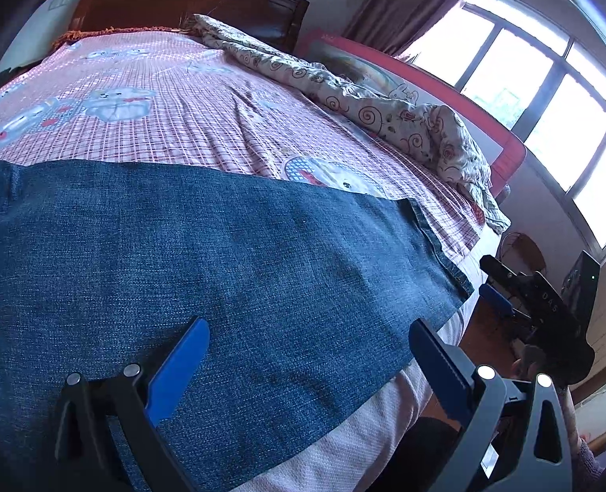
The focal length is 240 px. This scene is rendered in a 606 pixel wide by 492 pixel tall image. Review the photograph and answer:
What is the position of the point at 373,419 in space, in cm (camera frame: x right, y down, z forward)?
(4.2, 10.4, 11.6)

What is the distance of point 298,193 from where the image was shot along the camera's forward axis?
20.0cm

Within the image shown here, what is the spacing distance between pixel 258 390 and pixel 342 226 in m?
0.140

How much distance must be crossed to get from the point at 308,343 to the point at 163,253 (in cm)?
8.8

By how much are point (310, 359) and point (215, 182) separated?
0.443 feet

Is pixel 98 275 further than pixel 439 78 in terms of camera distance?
No

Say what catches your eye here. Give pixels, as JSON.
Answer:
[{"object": "mauve knitted sleeve cuff", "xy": [585, 459]}]

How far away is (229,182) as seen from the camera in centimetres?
17.4

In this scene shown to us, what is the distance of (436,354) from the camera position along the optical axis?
0.248 ft

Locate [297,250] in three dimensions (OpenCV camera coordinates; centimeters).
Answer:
(-0.4, 0.3, 15.8)

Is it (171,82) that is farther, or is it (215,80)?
(215,80)

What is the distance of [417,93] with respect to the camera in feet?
3.320

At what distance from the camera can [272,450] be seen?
7.3 centimetres

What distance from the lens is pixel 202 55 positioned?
0.616 metres

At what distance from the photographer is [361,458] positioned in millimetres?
97

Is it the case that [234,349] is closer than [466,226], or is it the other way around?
[234,349]

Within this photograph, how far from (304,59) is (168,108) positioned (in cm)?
175.5

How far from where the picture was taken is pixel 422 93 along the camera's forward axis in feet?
3.259
